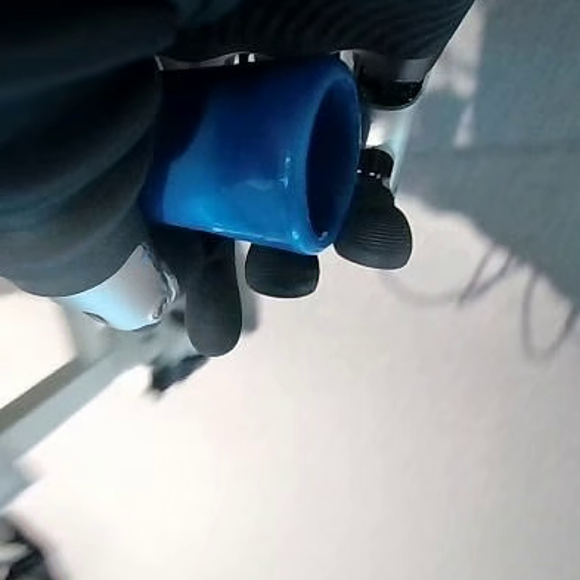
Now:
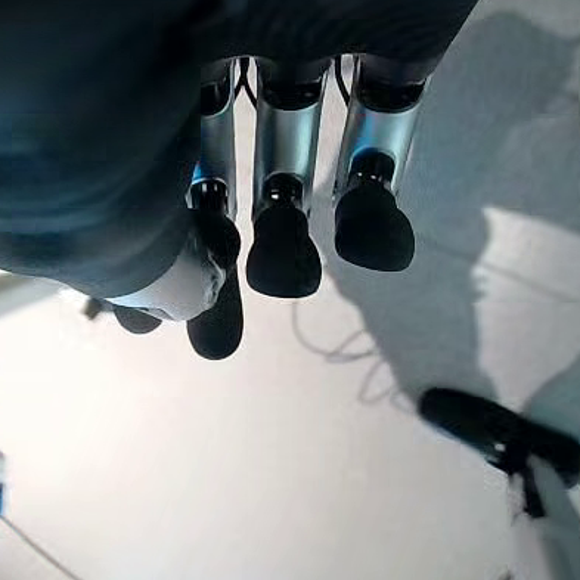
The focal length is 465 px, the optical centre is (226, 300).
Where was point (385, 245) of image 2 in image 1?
moved
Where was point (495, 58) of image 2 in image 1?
out of view
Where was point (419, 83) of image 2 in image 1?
on the gripper
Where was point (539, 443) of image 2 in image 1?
out of view
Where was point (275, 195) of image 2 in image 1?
moved
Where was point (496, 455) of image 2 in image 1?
out of view
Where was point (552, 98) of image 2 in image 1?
out of view
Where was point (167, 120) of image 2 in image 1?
on the gripper
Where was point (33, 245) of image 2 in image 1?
on the gripper
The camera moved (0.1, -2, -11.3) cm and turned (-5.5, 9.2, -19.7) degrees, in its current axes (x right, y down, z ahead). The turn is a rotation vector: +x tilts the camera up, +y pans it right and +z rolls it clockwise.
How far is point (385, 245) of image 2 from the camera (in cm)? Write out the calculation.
Same point in image 1: it moved, so can't triangulate
Estimated depth ~ 11.7 cm
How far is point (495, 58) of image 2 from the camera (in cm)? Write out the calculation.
Same point in image 1: out of view, so can't triangulate
Estimated depth ~ 46.2 cm
